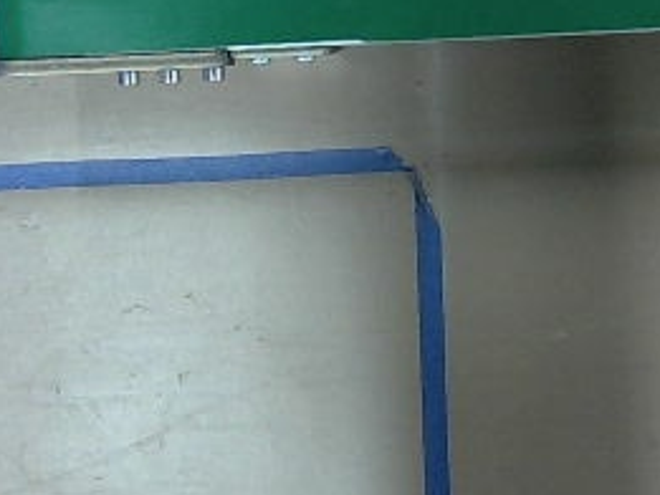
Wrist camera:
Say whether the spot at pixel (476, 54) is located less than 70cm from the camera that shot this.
Yes.
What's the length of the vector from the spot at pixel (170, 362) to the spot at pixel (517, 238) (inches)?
~5.8in.
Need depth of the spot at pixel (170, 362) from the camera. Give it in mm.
~475mm.
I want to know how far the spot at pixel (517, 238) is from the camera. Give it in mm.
~465mm.
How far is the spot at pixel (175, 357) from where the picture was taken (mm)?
~474mm.
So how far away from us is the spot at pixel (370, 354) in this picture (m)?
~0.474m.
